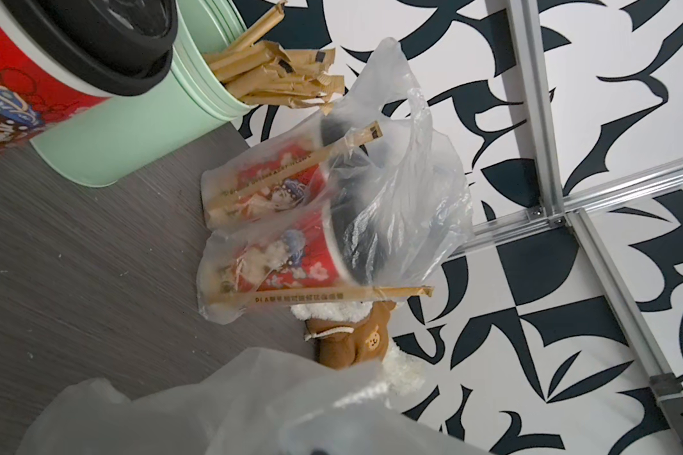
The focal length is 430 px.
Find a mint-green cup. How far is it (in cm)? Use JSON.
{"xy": [123, 134], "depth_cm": 30.9}
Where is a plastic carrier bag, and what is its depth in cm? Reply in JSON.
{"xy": [370, 230], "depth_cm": 36.8}
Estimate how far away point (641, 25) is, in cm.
57.1
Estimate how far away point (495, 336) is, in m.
0.776
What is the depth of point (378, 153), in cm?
39.7
